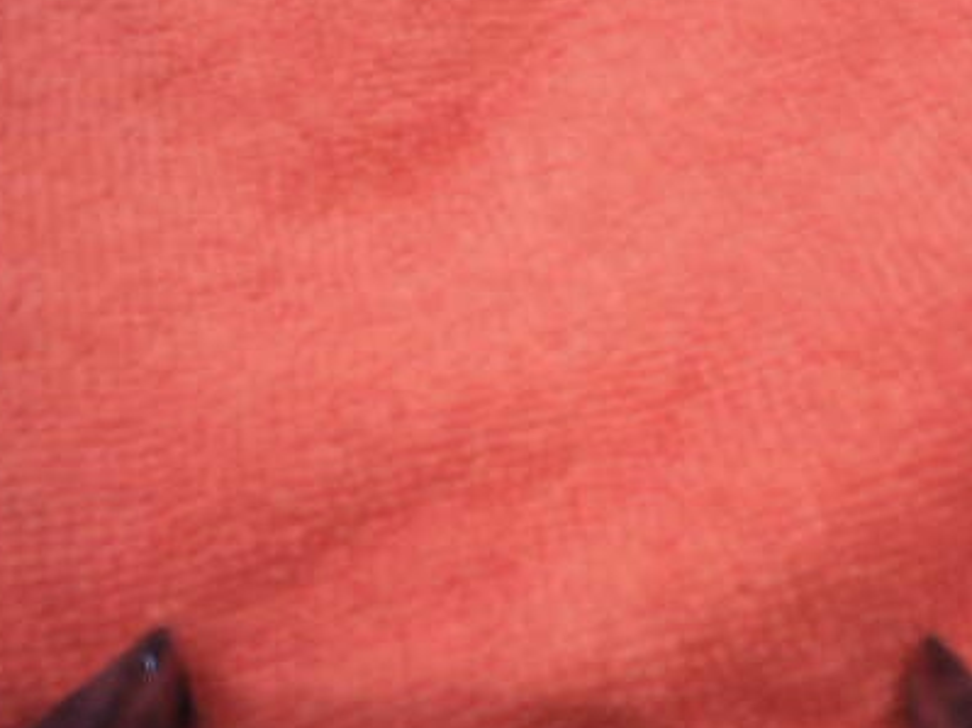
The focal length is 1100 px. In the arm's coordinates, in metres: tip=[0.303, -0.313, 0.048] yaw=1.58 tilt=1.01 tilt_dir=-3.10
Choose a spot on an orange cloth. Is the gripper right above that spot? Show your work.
Orange cloth: pixel (563, 281)
Going straight down, the gripper lands at: (538, 679)
Error right in the picture ~ -0.001 m
Error up in the picture ~ 0.039 m
Picture right, in the arm's axes = (cos(yaw), sin(yaw)) = (cos(1.58), sin(1.58)) = (-0.009, 1.000)
Picture up, in the arm's axes = (-sin(yaw), cos(yaw)) = (-1.000, -0.009)
Move = error right * picture right + error up * picture up = -0.001 * (-0.009, 1.000) + 0.039 * (-1.000, -0.009) = (-0.039, -0.001) m
Goal = tip + move = (0.303, -0.313) + (-0.039, -0.001) = (0.264, -0.314) m
Distance to move = sqrt((-0.039)**2 + (-0.001)**2) = 0.039 m
Lined up (within 0.02 m)? 0.039 >= 0.02, so no
